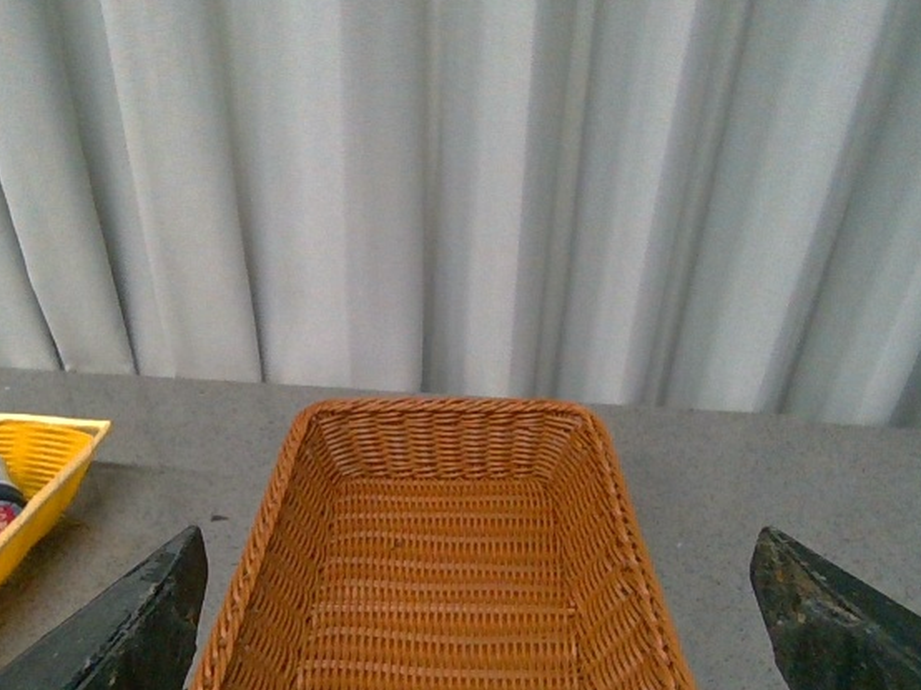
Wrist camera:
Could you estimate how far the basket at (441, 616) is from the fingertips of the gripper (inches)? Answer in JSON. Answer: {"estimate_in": 13.7}
